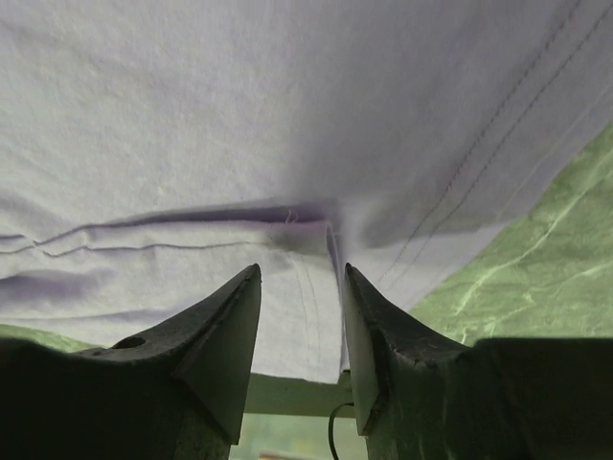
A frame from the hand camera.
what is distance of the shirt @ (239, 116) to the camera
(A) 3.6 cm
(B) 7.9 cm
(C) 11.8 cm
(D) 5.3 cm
C

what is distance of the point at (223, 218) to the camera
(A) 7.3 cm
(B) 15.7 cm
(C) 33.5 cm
B

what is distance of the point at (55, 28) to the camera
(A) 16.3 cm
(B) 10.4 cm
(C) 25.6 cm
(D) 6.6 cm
B

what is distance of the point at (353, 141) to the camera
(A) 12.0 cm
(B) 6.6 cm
A

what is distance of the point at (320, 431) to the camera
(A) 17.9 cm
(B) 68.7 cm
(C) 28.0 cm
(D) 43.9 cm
D

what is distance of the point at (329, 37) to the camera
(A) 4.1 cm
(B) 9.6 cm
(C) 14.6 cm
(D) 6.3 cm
B

